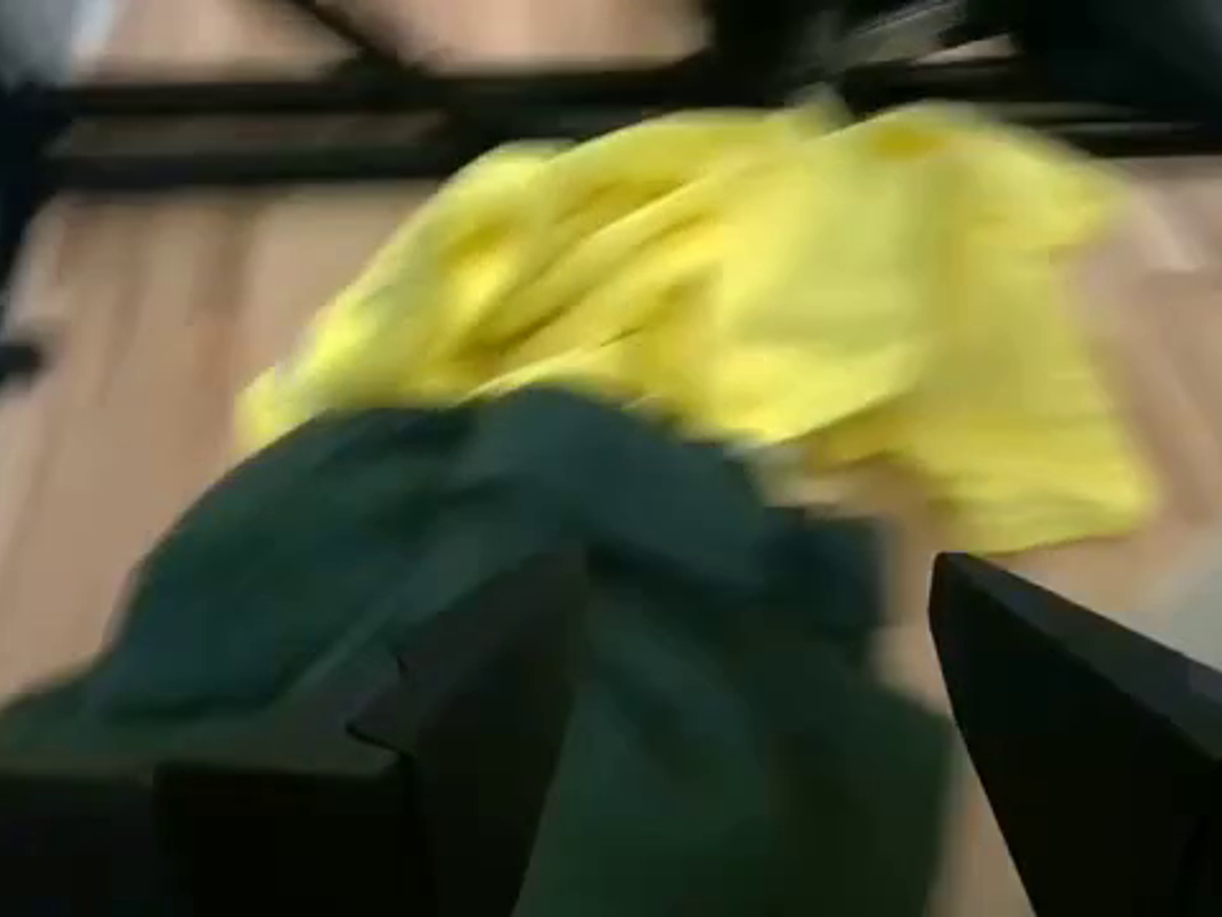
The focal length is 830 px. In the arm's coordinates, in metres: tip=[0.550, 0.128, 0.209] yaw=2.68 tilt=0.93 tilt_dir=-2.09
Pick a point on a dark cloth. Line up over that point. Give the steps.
Dark cloth: at (747, 785)
Spot straight below the gripper: (675, 812)
Gap right in the picture ≈ 0.023 m
Gap up in the picture ≈ 0.009 m
Picture right, in the arm's axes = (cos(yaw), sin(yaw)) = (cos(2.68), sin(2.68)) = (-0.895, 0.445)
Picture up, in the arm's axes = (-sin(yaw), cos(yaw)) = (-0.445, -0.895)
Move = gap right · picture right + gap up · picture up = 0.023 · (-0.895, 0.445) + 0.009 · (-0.445, -0.895) = (-0.025, 0.002) m
Target = tip + move = (0.550, 0.128) + (-0.025, 0.002) = (0.525, 0.130) m
Length of the move = √((-0.025)² + 0.002²) = 0.025 m
Lined up already (within 0.02 m)? 0.025 ≥ 0.02, so no
